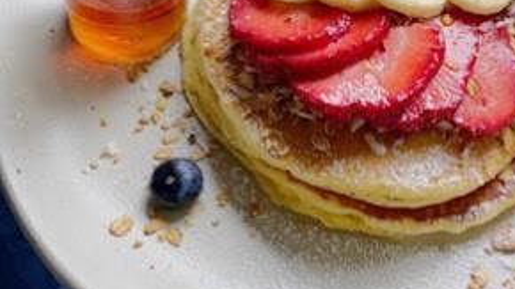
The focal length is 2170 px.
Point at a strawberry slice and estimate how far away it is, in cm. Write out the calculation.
Position in the image: (379, 77)
Endpoints: (313, 107), (443, 43)
Span in pixels = √((443 − 313)² + (107 − 43)²) = 145 px
Actual span ≈ 4.7 cm
Distance = focal length × actual span ÷ span in pixels = 2170 × 4.7 ÷ 145 = 70.3 cm
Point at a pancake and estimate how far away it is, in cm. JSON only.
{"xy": [357, 144], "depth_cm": 70.9}
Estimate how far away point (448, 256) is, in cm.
71.4
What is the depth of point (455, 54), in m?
0.714
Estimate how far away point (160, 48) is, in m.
0.757
